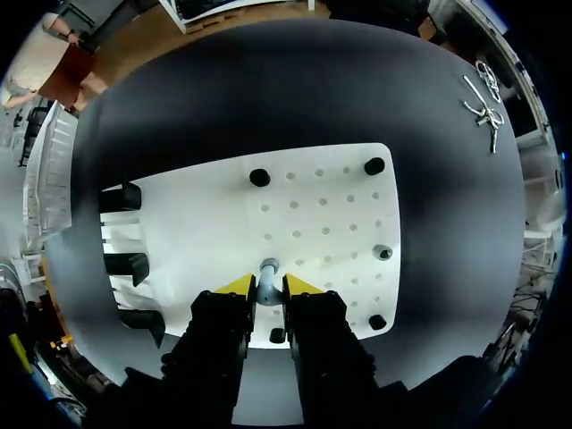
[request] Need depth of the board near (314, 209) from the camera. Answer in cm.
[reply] The distance from the camera to the board near (314, 209) is 13 cm.
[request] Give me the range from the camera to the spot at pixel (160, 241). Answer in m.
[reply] Along the camera's viewing axis, the spot at pixel (160, 241) is 0.14 m out.
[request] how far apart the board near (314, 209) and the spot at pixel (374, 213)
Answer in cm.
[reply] The estimated distance from the spot at pixel (374, 213) to the board near (314, 209) is 4 cm.
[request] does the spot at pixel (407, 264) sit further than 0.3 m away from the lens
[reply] no
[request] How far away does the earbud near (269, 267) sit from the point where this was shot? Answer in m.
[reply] Seen from the camera, the earbud near (269, 267) lies at a depth of 0.11 m.
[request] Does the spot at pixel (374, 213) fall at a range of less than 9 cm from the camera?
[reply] no
